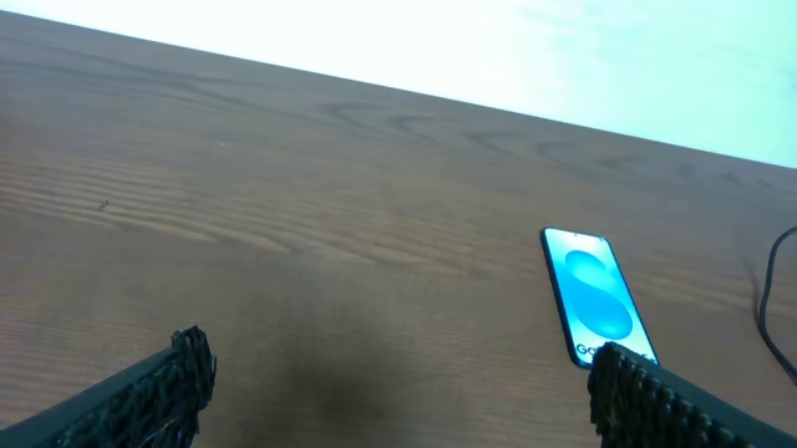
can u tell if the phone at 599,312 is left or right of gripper Right
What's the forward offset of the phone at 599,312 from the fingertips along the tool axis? 21.3 cm
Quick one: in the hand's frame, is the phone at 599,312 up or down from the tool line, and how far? Down: 15.3 cm
